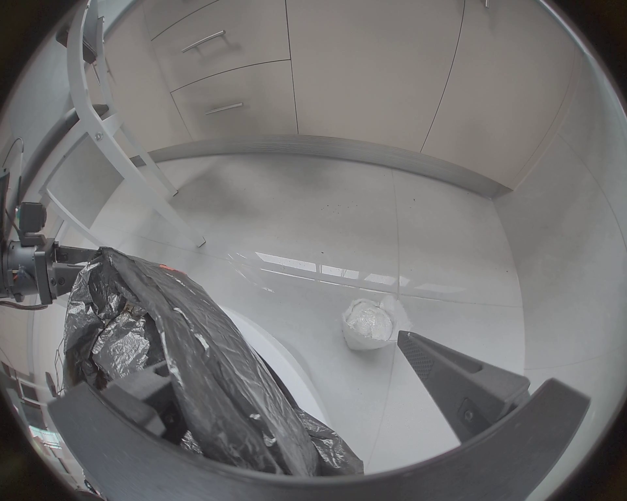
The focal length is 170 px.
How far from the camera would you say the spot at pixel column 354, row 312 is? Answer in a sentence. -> The camera's distance to the spot at pixel column 354, row 312 comes out to 26.8 cm.
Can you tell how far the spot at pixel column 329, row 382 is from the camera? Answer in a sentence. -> From where the picture was taken, the spot at pixel column 329, row 382 is about 27.3 cm away.
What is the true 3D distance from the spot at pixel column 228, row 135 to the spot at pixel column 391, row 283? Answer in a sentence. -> The distance of the spot at pixel column 228, row 135 from the spot at pixel column 391, row 283 is about 70.7 cm.
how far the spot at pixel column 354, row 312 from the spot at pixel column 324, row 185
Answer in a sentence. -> Taking depth into account, the spot at pixel column 354, row 312 and the spot at pixel column 324, row 185 are 39.5 cm apart.
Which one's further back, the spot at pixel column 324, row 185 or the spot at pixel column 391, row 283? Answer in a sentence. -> Ranking the spot at pixel column 324, row 185 and the spot at pixel column 391, row 283 by depth, the farther comes out as the spot at pixel column 324, row 185.
